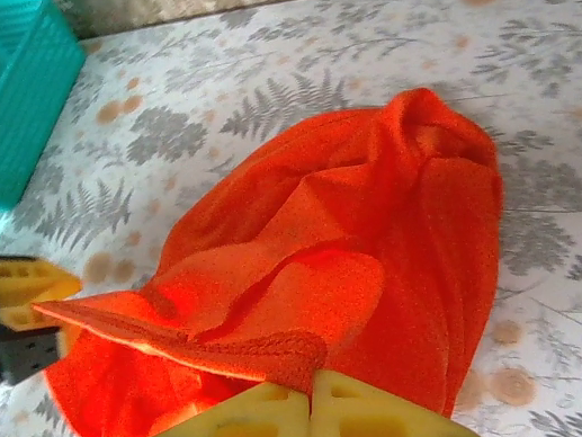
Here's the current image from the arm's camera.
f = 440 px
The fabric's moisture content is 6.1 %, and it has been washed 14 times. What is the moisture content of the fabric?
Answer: 6.1 %
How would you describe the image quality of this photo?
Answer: The photo is somewhat grainy and soft, with brighter light falling on the lower left.
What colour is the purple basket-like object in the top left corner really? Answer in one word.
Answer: Teal
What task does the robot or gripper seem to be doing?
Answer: Handling or folding a cloth
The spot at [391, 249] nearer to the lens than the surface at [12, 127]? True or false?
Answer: True
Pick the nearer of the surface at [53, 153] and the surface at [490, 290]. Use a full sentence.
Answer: Out of the surface at [53, 153] and the surface at [490, 290], closest to the camera is the surface at [490, 290].
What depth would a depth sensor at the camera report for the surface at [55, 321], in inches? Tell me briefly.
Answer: The surface at [55, 321] sits 11.6 inches from the camera.
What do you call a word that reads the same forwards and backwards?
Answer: A word that reads the same in both directions is called a palindrome.
